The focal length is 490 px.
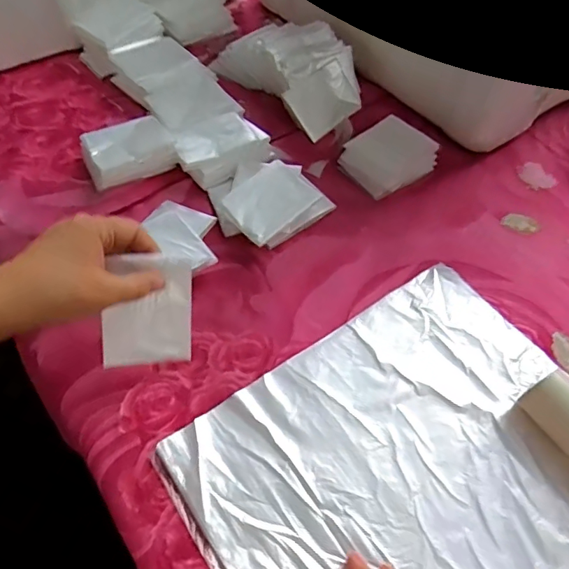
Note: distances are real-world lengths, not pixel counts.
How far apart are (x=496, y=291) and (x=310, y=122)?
266mm

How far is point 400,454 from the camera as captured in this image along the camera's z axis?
1.174 ft

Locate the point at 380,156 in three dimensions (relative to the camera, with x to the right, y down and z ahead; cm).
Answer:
(9.5, -12.7, 48.9)

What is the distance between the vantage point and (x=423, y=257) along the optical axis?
457 millimetres

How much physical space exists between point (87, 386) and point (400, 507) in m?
0.25

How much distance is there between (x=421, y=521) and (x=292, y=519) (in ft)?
0.28

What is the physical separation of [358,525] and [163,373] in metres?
0.18

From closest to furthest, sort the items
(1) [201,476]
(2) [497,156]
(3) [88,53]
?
(1) [201,476], (2) [497,156], (3) [88,53]

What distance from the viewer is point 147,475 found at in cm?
35.1

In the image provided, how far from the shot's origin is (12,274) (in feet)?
0.96

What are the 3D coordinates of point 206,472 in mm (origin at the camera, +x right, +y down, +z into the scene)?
(-54, 131, 344)

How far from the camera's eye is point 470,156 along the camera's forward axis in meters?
0.54

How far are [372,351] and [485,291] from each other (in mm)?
125

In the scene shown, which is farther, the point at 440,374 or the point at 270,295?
the point at 270,295

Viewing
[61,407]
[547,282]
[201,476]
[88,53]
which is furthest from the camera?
[88,53]

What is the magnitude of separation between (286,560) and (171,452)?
107mm

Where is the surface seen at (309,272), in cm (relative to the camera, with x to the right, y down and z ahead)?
(2.2, -1.0, 44.6)

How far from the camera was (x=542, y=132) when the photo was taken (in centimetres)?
55.7

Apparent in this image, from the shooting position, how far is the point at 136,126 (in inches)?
20.16

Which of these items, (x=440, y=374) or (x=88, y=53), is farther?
(x=88, y=53)

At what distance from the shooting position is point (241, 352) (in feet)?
1.33

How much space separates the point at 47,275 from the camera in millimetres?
301
